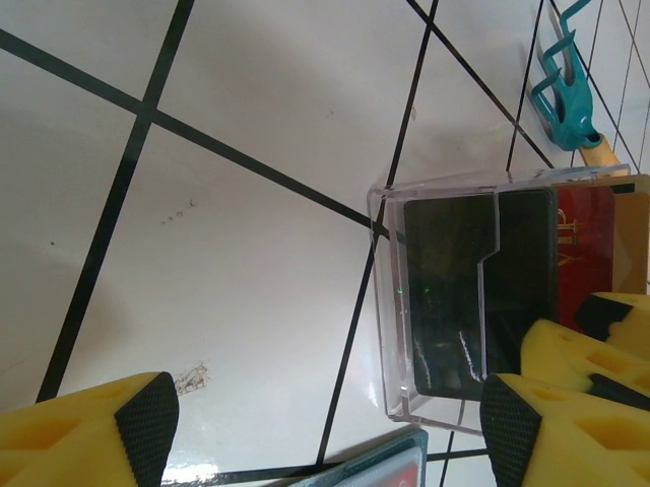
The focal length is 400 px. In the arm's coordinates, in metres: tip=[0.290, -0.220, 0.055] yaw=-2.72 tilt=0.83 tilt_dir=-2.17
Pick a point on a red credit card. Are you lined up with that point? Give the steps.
Red credit card: pixel (585, 207)
Where the gripper would land if lowered vertically: (228, 345)
Error right in the image ≈ 0.142 m
Error up in the image ≈ 0.046 m
Image right, in the arm's axes = (cos(yaw), sin(yaw)) = (cos(-2.72), sin(-2.72)) = (-0.912, -0.409)
Image up, in the arm's axes = (-sin(yaw), cos(yaw)) = (0.409, -0.912)
Move = error right × image right + error up × image up = 0.142 × (-0.912, -0.409) + 0.046 × (0.409, -0.912) = (-0.111, -0.100) m
New position = tip + move = (0.290, -0.220) + (-0.111, -0.100) = (0.179, -0.320) m
Length of the move = √((-0.111)² + (-0.100)²) = 0.149 m
Lined up (within 0.02 m)? 0.149 ≥ 0.02, so no
